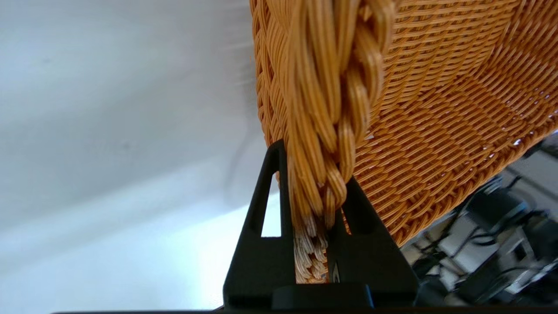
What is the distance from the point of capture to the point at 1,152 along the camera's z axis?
0.133m

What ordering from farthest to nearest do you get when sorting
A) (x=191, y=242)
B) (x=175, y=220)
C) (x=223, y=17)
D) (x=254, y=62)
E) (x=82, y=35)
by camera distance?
(x=191, y=242) → (x=175, y=220) → (x=254, y=62) → (x=223, y=17) → (x=82, y=35)

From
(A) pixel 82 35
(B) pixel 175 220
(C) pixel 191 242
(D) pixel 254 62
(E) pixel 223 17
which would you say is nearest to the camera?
(A) pixel 82 35

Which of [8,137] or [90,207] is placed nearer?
[8,137]

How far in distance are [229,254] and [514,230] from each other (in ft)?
1.896

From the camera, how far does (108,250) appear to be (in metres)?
0.200

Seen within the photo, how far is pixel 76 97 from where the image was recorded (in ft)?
0.441

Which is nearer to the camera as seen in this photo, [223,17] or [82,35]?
[82,35]

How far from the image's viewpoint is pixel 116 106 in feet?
0.479

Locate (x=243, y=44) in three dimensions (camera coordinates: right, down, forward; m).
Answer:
(-0.023, -0.066, 0.159)

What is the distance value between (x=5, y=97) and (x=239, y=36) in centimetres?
11.0

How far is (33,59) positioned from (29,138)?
0.131 feet

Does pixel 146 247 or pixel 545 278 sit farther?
pixel 545 278

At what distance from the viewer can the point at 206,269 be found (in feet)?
0.904

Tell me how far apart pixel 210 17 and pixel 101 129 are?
83mm

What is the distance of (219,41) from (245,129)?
0.062 m

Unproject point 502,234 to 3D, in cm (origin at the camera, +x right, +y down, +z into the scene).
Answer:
(44.5, 15.0, 56.5)

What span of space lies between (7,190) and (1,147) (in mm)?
27

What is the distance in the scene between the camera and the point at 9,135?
131 mm

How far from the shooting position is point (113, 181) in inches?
6.72

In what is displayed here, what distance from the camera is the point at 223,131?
188 mm

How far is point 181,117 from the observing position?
0.549 feet

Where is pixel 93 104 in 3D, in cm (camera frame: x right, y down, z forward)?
(-9.5, -2.9, 14.0)
